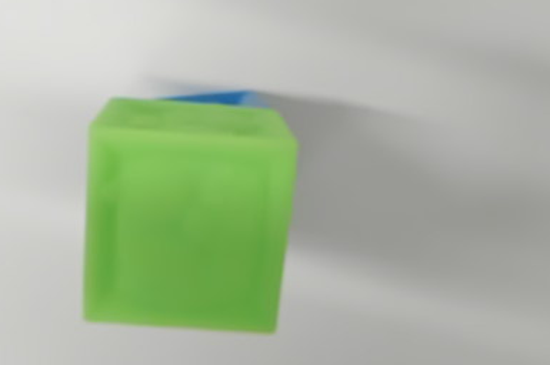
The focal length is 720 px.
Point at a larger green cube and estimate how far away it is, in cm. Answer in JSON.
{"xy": [190, 180], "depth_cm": 18.8}
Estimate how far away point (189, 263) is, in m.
0.194
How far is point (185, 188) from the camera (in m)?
0.189
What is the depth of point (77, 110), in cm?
28.7
